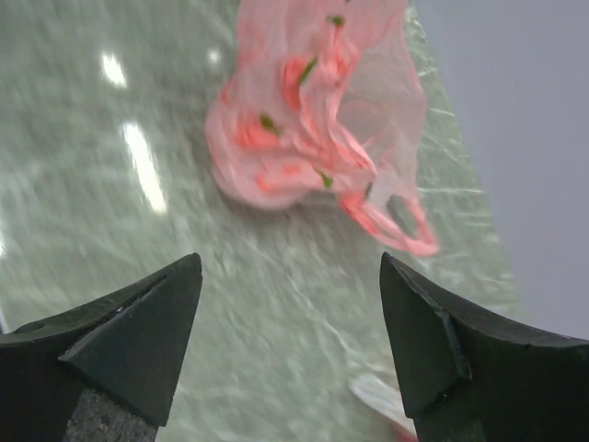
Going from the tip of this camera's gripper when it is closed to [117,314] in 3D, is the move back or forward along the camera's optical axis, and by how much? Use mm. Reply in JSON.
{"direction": "back", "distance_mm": 63}

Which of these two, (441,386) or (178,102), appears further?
(178,102)

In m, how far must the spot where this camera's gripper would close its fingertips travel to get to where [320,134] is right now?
0.242

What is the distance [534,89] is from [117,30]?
587mm

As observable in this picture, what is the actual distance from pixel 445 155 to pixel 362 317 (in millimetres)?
322

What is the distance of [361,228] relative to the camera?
51.2 cm

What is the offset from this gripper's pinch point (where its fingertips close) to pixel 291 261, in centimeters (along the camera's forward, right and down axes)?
(30.5, -0.8, 3.5)

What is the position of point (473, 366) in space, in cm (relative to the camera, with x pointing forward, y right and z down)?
(7.0, 3.3, 2.9)

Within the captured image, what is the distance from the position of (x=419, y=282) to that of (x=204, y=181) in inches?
13.66

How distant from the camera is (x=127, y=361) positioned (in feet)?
0.294

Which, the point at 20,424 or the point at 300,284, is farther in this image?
the point at 300,284

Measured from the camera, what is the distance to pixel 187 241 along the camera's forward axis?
400mm

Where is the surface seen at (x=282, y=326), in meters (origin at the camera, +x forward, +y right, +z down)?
(0.435, -0.022, 0.129)

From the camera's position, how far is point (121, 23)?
0.406 metres

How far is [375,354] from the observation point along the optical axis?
48.8 cm

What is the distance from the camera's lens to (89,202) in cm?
36.2

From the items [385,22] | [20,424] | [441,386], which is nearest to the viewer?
[20,424]

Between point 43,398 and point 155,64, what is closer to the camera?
point 43,398

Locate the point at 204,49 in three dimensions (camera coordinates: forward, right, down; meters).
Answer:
(0.447, -0.121, -0.211)

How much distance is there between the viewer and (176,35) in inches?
17.05

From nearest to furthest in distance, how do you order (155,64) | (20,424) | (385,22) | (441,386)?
(20,424)
(441,386)
(385,22)
(155,64)

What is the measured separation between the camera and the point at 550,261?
60.0cm

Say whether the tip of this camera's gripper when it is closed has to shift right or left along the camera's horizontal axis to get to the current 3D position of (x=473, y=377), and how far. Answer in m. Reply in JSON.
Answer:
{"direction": "right", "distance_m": 0.039}

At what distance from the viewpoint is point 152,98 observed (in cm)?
40.8

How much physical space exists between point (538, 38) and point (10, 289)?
727 mm

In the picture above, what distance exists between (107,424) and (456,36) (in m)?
0.731

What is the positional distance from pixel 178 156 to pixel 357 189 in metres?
0.208
